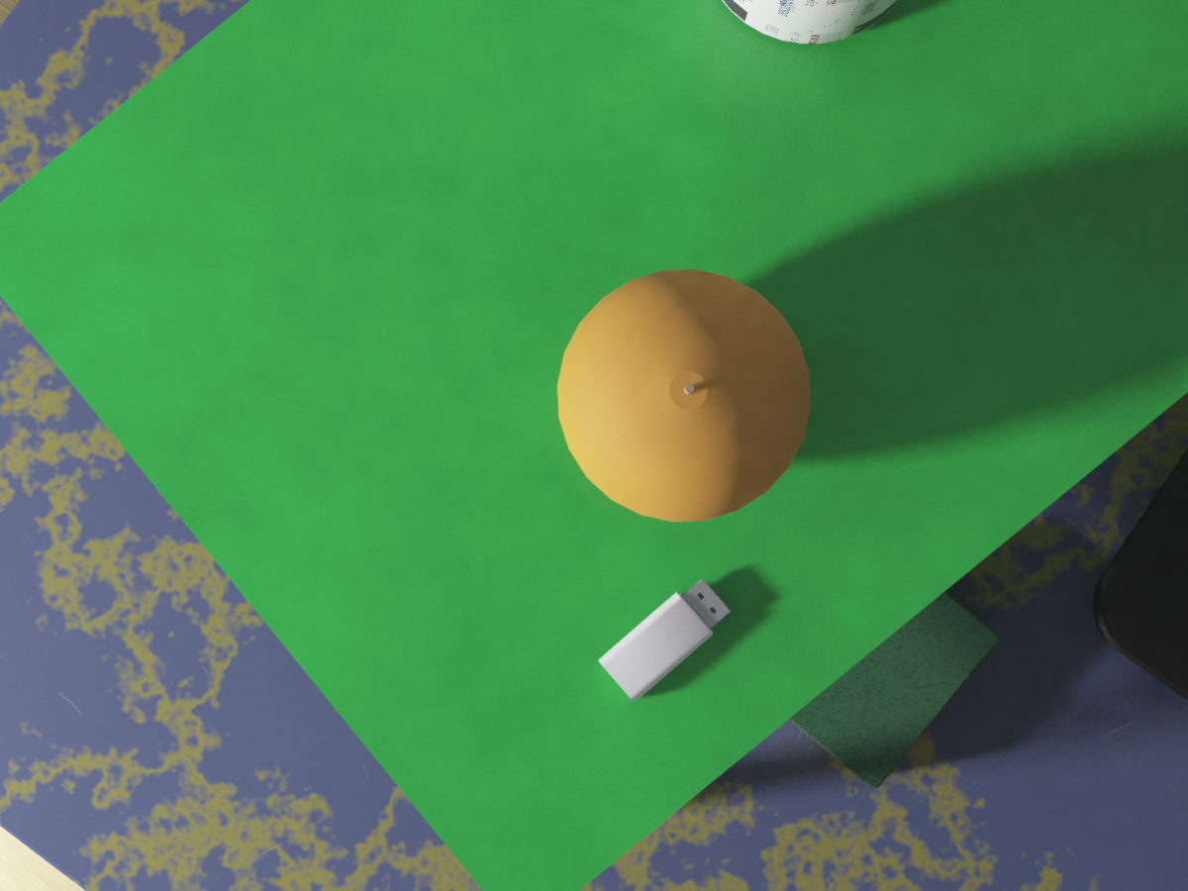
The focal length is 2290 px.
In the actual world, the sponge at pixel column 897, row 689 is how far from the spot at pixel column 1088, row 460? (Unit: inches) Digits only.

11.1

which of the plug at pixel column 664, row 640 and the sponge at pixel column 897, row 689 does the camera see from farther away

sponge

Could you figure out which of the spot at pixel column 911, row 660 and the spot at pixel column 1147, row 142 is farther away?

spot at pixel column 911, row 660

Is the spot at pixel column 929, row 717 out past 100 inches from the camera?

No

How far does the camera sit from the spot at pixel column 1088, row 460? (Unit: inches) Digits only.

29.9

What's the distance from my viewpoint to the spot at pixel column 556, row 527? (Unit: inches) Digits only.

29.8

